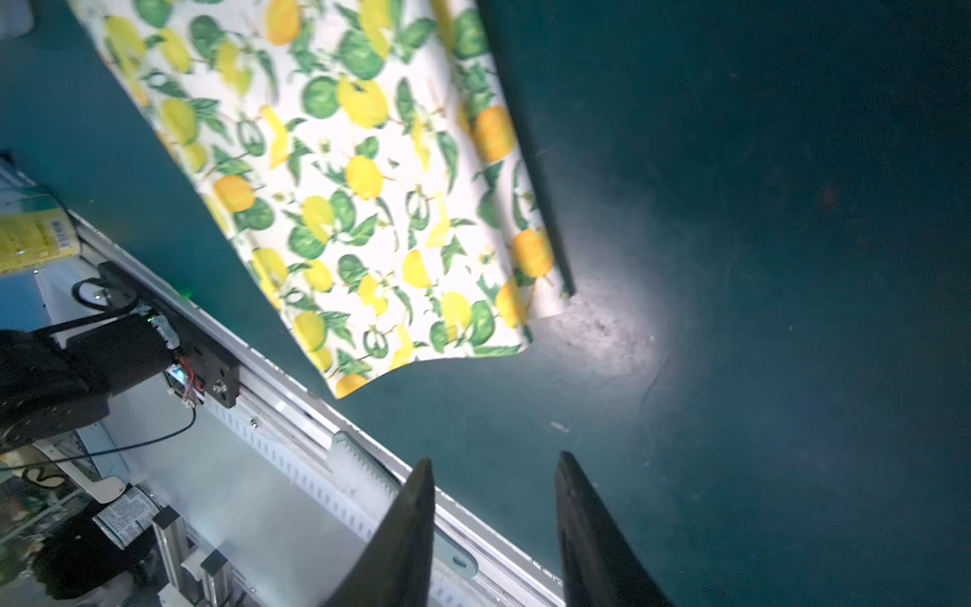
**Which side of the fingers is the lemon cloth at (x=328, y=117) on, and how far over (centimeters)?**
8.0 cm to the left.

**Can you tell how far the lemon cloth at (x=328, y=117) is from the camera (centimeters)?**
17.1 cm.

**In the wrist-mounted camera's frame, is an up or a down shift needed to point at the lemon cloth at (x=328, y=117)?**
Up.

